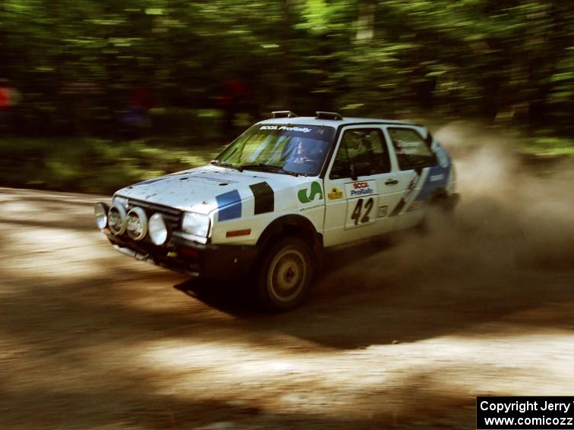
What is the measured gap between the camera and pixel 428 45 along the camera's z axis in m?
14.2

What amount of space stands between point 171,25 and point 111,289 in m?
10.9

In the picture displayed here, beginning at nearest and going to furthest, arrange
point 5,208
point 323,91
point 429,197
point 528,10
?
point 429,197
point 5,208
point 528,10
point 323,91

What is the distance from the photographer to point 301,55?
1523 cm

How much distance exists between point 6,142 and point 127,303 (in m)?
9.14

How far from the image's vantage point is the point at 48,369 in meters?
4.12

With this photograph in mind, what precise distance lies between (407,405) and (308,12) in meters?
13.3

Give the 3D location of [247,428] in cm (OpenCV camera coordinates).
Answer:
(-23, 125, 330)

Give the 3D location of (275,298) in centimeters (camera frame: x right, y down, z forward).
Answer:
(-11, 79, 535)

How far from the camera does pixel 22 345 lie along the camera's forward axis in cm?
451

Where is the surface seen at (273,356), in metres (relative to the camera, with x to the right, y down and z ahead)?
(-0.11, 1.13, 4.49)

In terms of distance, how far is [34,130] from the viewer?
15.2 meters

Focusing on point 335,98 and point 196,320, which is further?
point 335,98

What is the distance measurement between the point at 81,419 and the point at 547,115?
13.0 m

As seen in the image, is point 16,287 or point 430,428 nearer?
point 430,428

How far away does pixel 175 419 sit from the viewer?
11.2 feet

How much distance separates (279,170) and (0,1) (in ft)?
39.2

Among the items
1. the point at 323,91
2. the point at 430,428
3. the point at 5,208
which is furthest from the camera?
the point at 323,91

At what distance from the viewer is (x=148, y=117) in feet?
50.3

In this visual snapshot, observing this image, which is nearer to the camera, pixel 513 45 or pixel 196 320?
pixel 196 320

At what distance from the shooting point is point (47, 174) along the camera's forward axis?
40.0 ft

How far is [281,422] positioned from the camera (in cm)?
337

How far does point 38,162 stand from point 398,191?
9.13 metres
